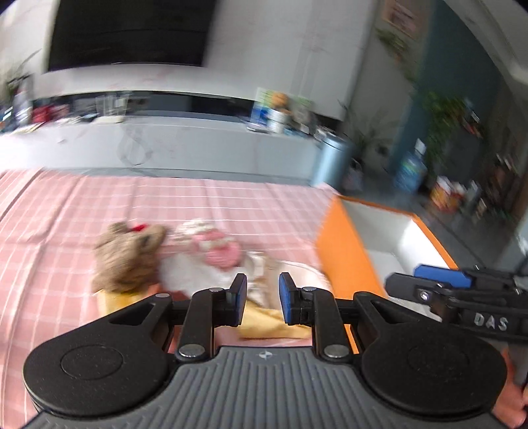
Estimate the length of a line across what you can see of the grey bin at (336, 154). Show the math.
Physical size ≈ 22.4 cm
Opposite edges: (317, 159), (348, 166)
Size in pixels = √((348 - 317)² + (166 - 159)²) = 32 px
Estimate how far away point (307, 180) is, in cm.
185.4
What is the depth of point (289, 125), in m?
1.708
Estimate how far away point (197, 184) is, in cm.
59.1
